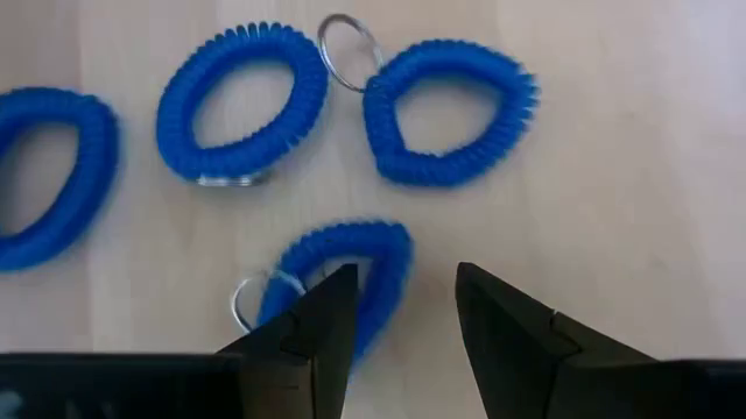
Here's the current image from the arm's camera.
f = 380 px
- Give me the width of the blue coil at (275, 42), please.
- Approx. 5.4cm
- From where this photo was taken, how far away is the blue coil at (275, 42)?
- Approx. 11.2cm
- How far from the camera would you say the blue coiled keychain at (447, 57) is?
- Approx. 11.0cm
